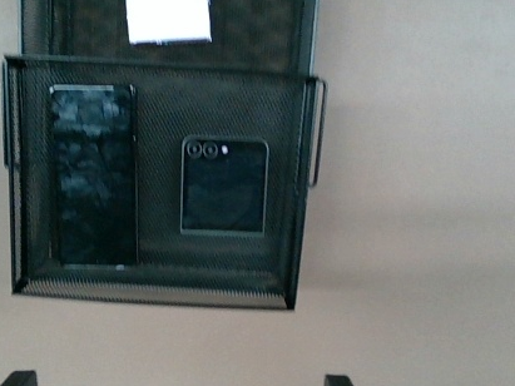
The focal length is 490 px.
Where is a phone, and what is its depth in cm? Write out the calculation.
Pixel: (93, 114)
Edge pixels: (93, 85), (95, 263)
Span in the image = √((95 − 93)² + (263 − 85)²) = 178 px
Real span ≈ 15.6 cm
Depth = focal length × real span ÷ span in the image = 490 × 15.6 ÷ 178 = 42.9 cm
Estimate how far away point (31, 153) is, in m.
0.425
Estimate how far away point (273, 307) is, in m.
0.424
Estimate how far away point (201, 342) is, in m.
0.590
